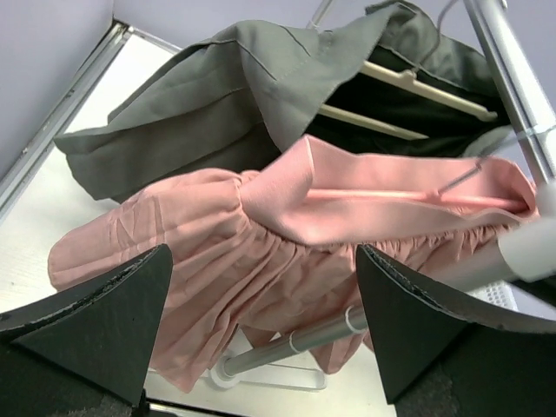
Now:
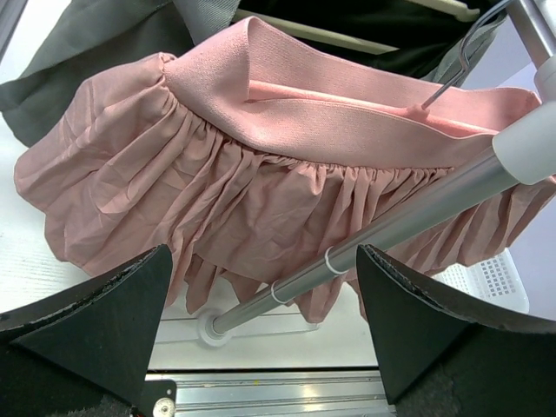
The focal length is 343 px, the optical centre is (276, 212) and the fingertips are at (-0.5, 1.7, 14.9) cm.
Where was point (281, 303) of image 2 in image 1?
[297, 353]
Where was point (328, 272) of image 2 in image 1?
[347, 329]
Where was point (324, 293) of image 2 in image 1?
[344, 347]
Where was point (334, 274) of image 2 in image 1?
[353, 332]
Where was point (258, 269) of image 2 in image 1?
[280, 323]
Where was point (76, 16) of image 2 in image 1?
[164, 92]
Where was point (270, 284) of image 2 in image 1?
[288, 333]
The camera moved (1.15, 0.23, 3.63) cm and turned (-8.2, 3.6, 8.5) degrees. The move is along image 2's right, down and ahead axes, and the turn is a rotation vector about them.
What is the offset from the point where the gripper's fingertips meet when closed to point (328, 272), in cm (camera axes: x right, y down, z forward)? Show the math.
Match in image 1: (347, 329)
Lens distortion: small
Without the rotation = (347, 329) rotated by (8.2, -3.6, -8.5) degrees = (335, 266)
Parallax in x = 335 − 328 = 7 px, too small to triangulate
Depth ≈ 25.1 cm
Right of the camera = (x − centre x) × depth / focal length = (328 − 276) × 25.1 / 343 = 3.8 cm
Down from the camera = (y − centre y) × depth / focal length = (272 − 212) × 25.1 / 343 = 4.4 cm
From the fingertips = (right, down, depth) − fingertips = (3.8, 4.4, 25.1) − (-0.5, 1.7, 14.9) = (4.3, 2.7, 10.2) cm
Is that point where the fingertips would close? no
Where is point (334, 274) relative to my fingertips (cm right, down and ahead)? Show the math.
Match in image 1: (353, 332)
Lens distortion: small
Without the rotation = (353, 332) rotated by (8.2, -3.6, -8.5) degrees = (341, 268)
Parallax in x = 341 − 334 = 7 px, too small to triangulate
Depth ≈ 25.1 cm
Right of the camera = (x − centre x) × depth / focal length = (334 − 276) × 25.1 / 343 = 4.2 cm
Down from the camera = (y − centre y) × depth / focal length = (274 − 212) × 25.1 / 343 = 4.5 cm
From the fingertips = (right, down, depth) − fingertips = (4.2, 4.5, 25.1) − (-0.5, 1.7, 14.9) = (4.7, 2.8, 10.2) cm
Is that point where the fingertips would close? no
